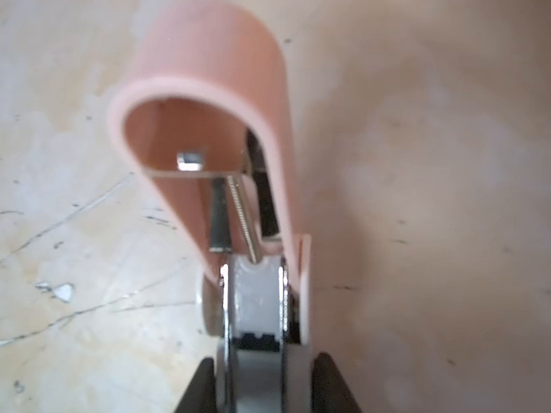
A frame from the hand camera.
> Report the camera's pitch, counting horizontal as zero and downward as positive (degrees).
About 80°
